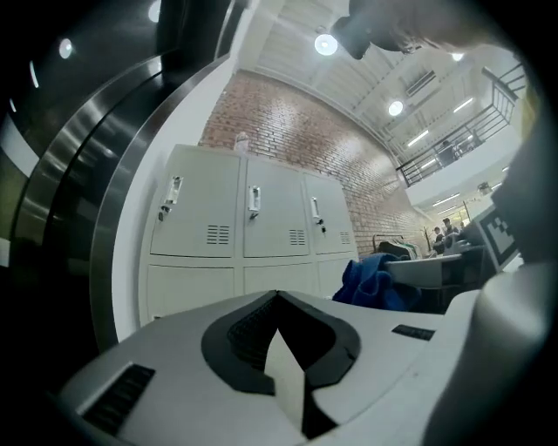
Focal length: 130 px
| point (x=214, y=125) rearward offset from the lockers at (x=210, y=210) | 627 millimetres |
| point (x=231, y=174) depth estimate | 481 millimetres |
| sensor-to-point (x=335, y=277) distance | 524 millimetres |
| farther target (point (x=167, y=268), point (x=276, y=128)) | point (x=276, y=128) |
